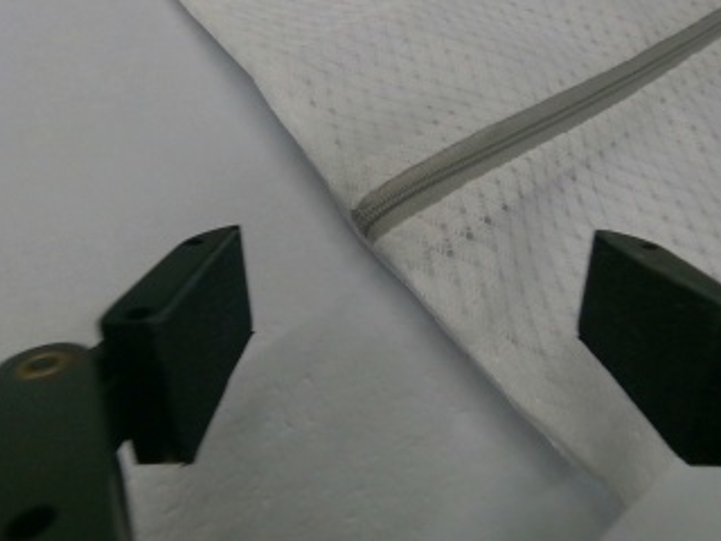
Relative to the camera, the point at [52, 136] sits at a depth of 15.9 cm.
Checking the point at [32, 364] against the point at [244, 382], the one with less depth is the point at [32, 364].
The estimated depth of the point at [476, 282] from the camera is 12.7 cm.
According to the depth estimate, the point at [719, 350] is 6.8 cm from the camera.
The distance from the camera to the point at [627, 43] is 16.8 cm.
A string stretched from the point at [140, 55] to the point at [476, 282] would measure 14.2 cm.
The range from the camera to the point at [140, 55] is 17.5 cm.
